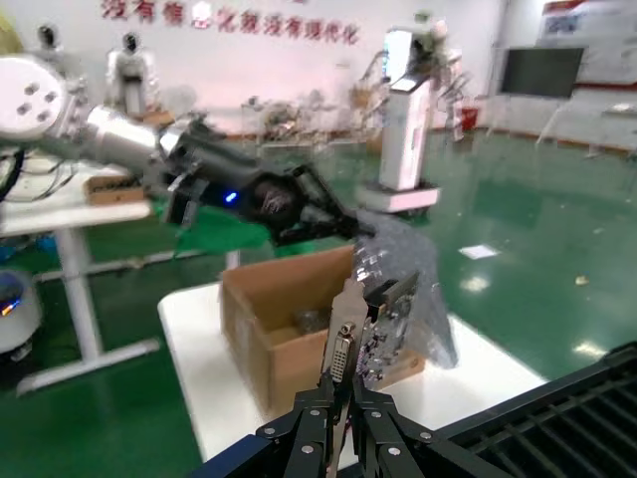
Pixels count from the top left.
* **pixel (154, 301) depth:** 217 cm.
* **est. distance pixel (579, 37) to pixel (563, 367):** 616 cm.
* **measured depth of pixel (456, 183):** 461 cm.
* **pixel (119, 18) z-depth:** 476 cm.
